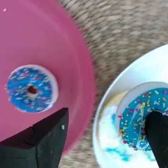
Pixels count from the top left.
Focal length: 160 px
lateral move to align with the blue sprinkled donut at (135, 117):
0.017 m to the right
